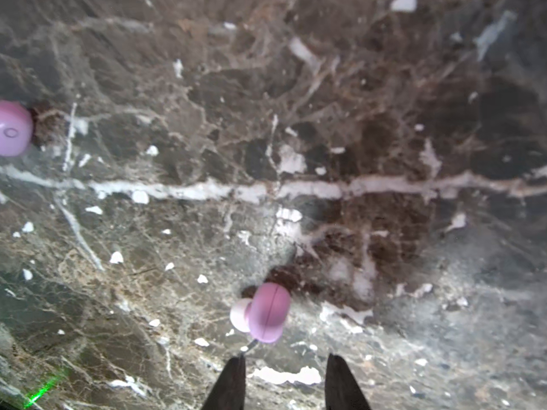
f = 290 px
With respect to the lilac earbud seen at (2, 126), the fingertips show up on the right side of the frame.
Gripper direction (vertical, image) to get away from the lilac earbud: down.
